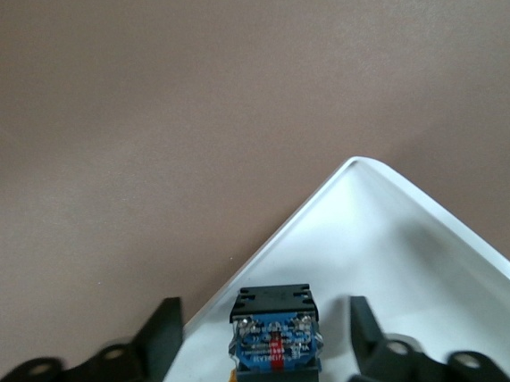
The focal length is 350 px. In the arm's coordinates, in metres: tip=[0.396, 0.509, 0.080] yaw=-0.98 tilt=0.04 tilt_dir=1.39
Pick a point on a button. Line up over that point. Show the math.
Button: pixel (272, 342)
Where the gripper would land: (265, 307)
Error right in the picture: about 0.006 m
Error up in the picture: about 0.000 m
Picture right, in the arm's axes = (cos(yaw), sin(yaw)) = (cos(-0.98), sin(-0.98)) = (0.557, -0.830)
Picture up, in the arm's axes = (-sin(yaw), cos(yaw)) = (0.830, 0.557)
Move = error right * picture right + error up * picture up = 0.006 * (0.557, -0.830) + 0.000 * (0.830, 0.557) = (0.003, -0.005) m
New position = tip + move = (0.396, 0.509) + (0.003, -0.005) = (0.399, 0.504) m
Length of the move = sqrt(0.003^2 + (-0.005)^2) = 0.006 m
Lined up before moving (within 0.02 m)? 0.006 < 0.02, so yes
